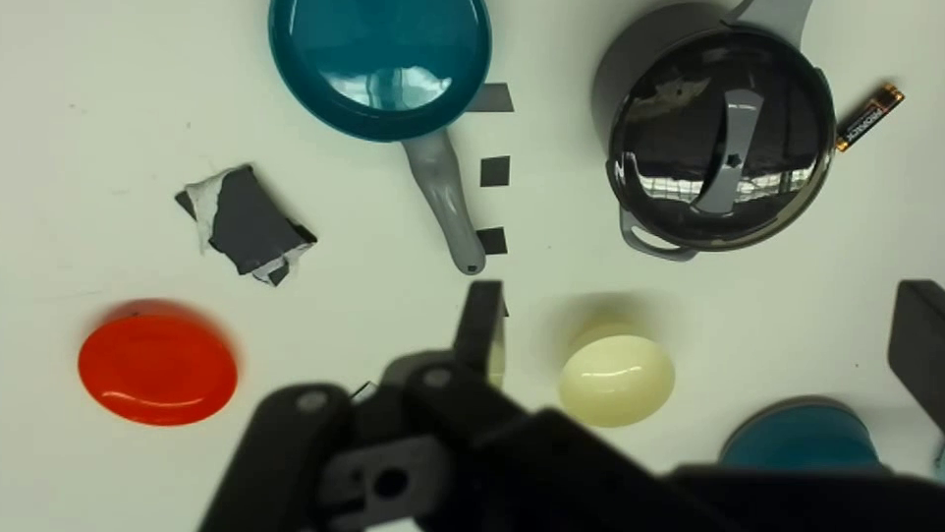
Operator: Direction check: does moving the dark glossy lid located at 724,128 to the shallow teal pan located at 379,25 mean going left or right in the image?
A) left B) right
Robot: A)
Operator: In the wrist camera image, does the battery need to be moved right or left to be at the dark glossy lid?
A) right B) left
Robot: B)
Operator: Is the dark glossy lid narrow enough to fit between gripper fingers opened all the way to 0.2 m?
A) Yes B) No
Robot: A)
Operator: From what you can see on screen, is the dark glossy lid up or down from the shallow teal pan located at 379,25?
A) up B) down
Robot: B)
